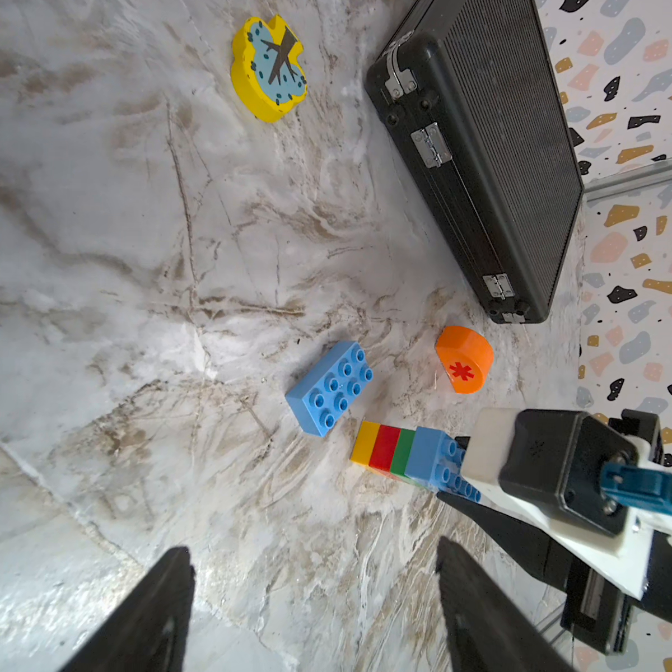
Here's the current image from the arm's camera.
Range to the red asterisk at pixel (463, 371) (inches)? The camera is separated from the red asterisk at pixel (463, 371) by 14.9 inches.
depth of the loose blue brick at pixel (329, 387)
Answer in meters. The loose blue brick at pixel (329, 387) appears at a camera distance of 0.252 meters.
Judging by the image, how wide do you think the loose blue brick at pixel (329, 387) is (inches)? Width-wise, the loose blue brick at pixel (329, 387) comes in at 1.4 inches.
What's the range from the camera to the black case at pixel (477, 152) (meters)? Relative to the camera, the black case at pixel (477, 152) sits at a depth of 0.305 meters.
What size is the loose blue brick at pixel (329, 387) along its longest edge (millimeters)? The estimated length of the loose blue brick at pixel (329, 387) is 66 millimeters.
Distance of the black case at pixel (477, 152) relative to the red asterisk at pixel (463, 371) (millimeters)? The distance from the red asterisk at pixel (463, 371) to the black case at pixel (477, 152) is 186 millimeters.
